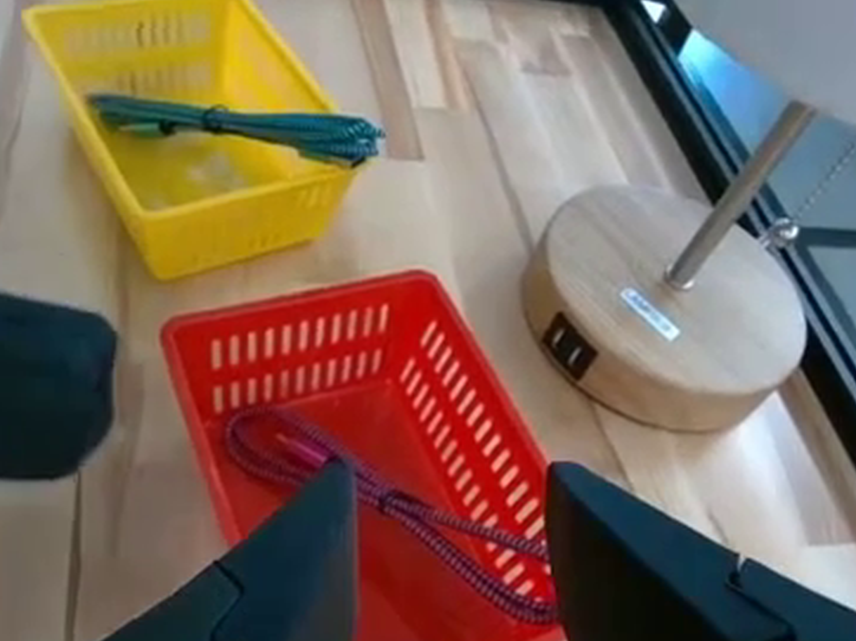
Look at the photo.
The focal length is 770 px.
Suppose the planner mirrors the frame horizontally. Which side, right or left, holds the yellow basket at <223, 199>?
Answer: right
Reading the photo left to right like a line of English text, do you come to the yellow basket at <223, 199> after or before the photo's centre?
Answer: before
